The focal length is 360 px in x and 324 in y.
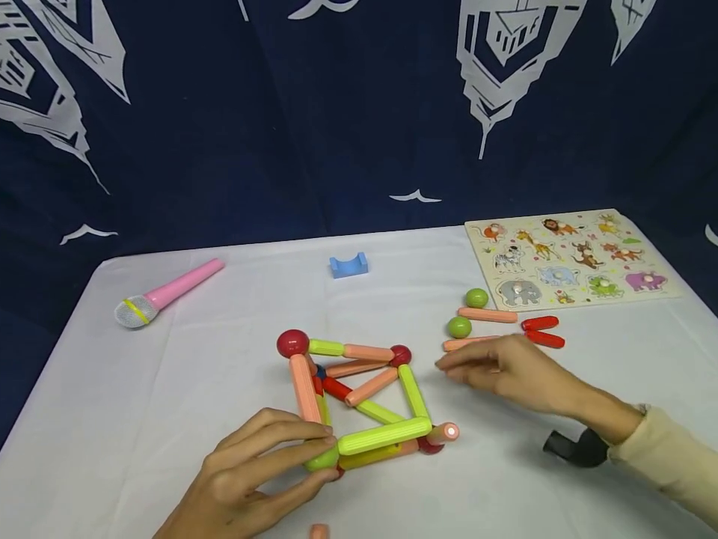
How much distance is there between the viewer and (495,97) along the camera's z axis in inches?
17.84

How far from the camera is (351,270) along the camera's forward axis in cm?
60.2

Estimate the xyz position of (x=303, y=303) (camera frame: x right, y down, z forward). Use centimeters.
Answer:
(-9.0, 6.1, 58.3)

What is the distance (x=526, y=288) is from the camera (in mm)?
565

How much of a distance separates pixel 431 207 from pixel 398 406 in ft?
1.231

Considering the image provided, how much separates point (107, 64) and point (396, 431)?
19.42 inches

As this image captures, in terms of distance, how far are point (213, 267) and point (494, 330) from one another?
0.477 m

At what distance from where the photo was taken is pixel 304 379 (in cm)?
35.3

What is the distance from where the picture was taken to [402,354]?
1.589 ft

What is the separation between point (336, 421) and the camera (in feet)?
1.472

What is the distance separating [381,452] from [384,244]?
0.395m

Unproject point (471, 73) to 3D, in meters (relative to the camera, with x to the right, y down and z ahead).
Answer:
(0.140, -0.270, 0.438)

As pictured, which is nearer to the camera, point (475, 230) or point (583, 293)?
point (583, 293)

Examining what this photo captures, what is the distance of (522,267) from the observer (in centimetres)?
59.7

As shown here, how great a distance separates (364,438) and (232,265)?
0.442 meters

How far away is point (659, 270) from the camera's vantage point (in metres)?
0.570

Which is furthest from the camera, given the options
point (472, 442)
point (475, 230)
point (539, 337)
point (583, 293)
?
point (475, 230)

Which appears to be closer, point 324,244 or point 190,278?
point 190,278

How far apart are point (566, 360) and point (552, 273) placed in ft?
0.569

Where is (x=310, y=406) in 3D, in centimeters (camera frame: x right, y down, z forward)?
(-4.5, 14.2, 33.5)

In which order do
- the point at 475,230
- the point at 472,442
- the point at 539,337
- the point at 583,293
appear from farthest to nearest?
1. the point at 475,230
2. the point at 583,293
3. the point at 539,337
4. the point at 472,442

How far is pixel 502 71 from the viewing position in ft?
1.398
